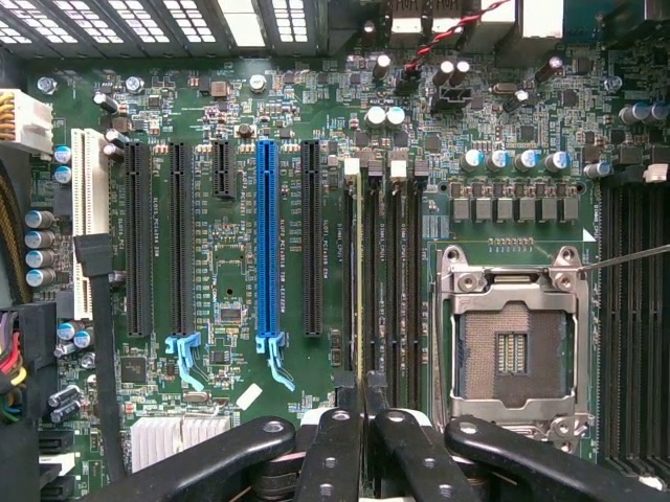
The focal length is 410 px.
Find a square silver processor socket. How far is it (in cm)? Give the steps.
Pixel: (513, 340)
Endpoints: (450, 348), (588, 348)
Size in the image = 588 - 450 = 138 px
Actual size ≈ 6.8 cm
Depth = focal length × actual size / size in the image = 410 × 6.8 / 138 = 20.2 cm
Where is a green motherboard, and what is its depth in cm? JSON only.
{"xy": [236, 283], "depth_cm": 19.9}
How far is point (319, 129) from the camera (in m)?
0.20
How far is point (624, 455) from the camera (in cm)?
19.9
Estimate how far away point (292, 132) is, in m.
0.20
